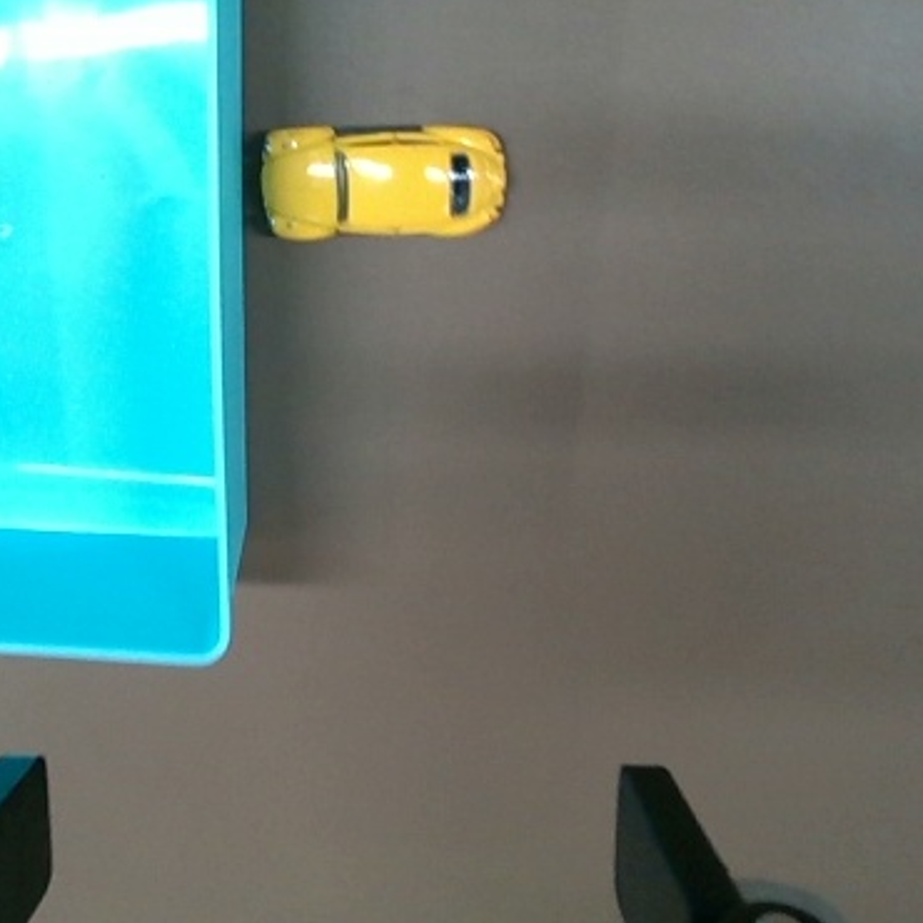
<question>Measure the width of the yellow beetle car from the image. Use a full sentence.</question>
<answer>From the image, the width of the yellow beetle car is estimated at 4.4 centimetres.</answer>
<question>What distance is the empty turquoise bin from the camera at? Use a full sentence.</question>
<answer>The empty turquoise bin is at a depth of 38.0 centimetres.</answer>
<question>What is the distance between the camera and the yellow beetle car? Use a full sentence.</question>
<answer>The scene depth at the yellow beetle car is 40.9 centimetres.</answer>
